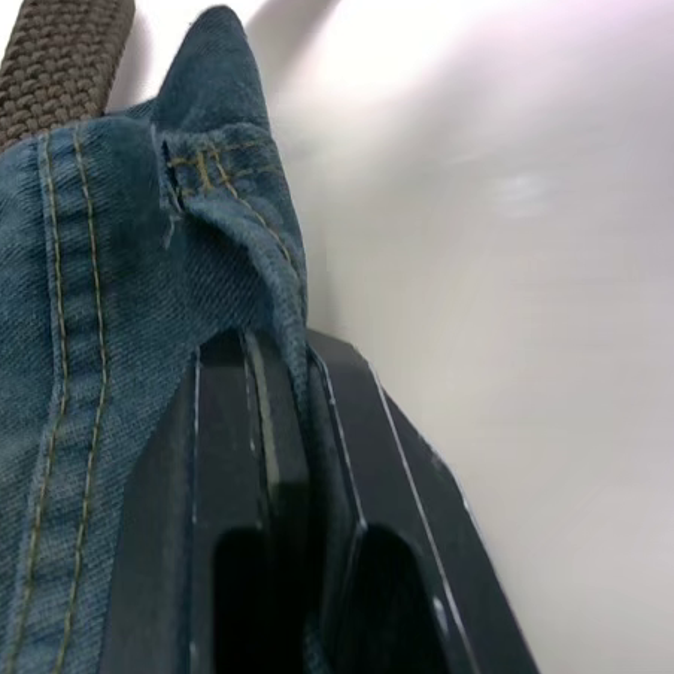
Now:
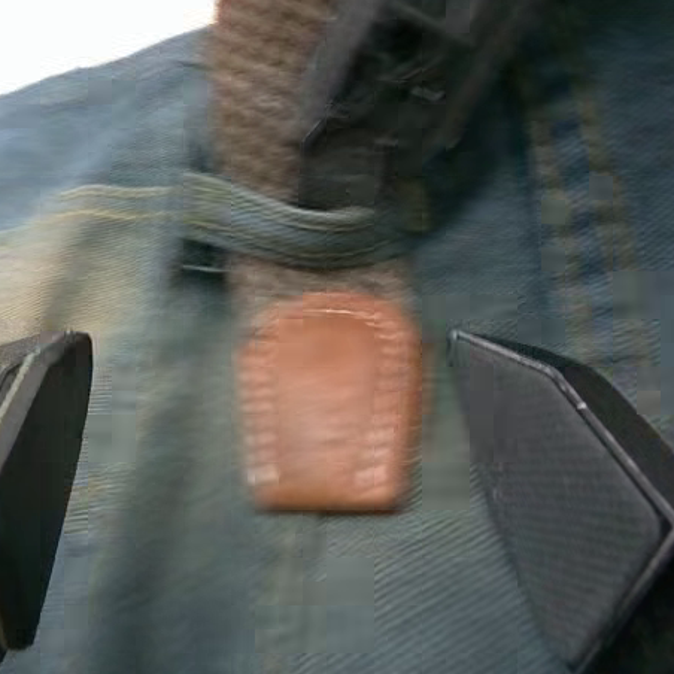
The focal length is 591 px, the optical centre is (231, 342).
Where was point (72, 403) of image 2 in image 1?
on the gripper
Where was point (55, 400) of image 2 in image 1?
on the gripper
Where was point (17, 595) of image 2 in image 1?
on the gripper
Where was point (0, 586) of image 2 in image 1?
on the gripper
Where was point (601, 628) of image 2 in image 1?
on the gripper
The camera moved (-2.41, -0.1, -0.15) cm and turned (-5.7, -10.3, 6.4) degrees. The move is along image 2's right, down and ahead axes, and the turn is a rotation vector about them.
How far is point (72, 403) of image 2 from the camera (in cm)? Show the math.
Match in image 1: it moves with the camera, so can't triangulate
Depth by eye ≈ 8.7 cm
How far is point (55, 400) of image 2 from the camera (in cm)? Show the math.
Match in image 1: it moves with the camera, so can't triangulate
Depth by eye ≈ 7.8 cm
